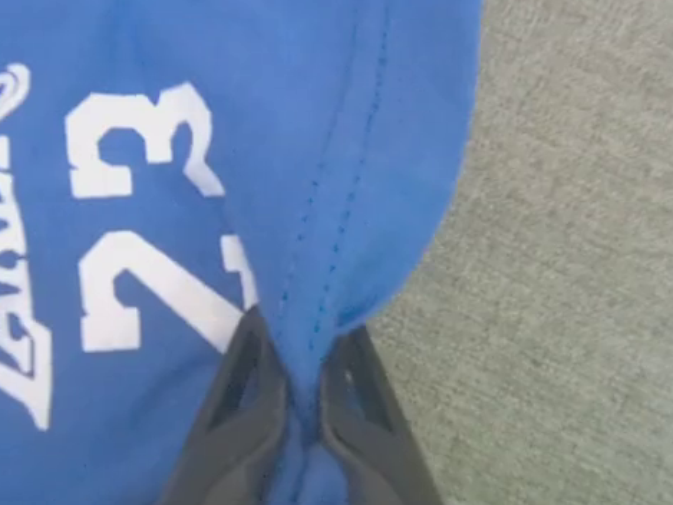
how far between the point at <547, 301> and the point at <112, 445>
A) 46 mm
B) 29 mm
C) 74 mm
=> C)
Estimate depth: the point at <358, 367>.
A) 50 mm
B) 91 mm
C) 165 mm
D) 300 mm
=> B)
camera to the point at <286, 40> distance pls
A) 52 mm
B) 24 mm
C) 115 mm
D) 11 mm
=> C)
